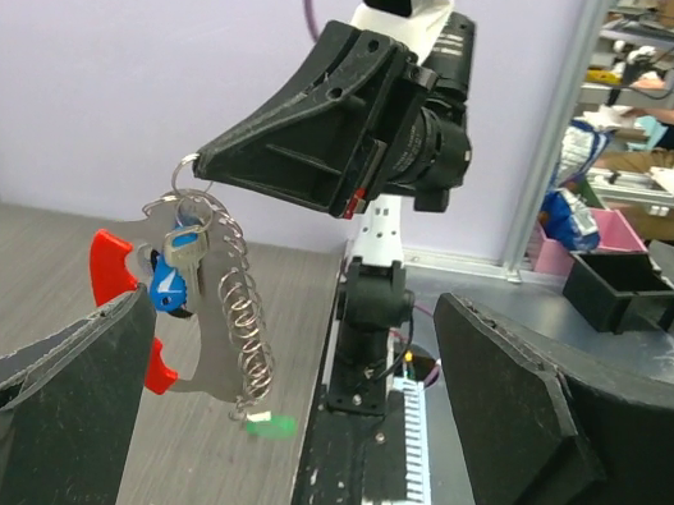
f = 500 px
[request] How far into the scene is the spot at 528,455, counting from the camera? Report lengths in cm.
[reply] The depth is 9.4 cm.
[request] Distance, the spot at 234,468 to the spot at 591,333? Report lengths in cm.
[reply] Roughly 56.3 cm.
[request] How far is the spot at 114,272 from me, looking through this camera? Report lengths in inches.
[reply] The depth is 9.8 in.
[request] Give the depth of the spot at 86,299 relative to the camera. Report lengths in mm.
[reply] Depth: 708 mm.
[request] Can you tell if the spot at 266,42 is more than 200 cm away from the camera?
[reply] no
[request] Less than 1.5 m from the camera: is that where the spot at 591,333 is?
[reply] yes
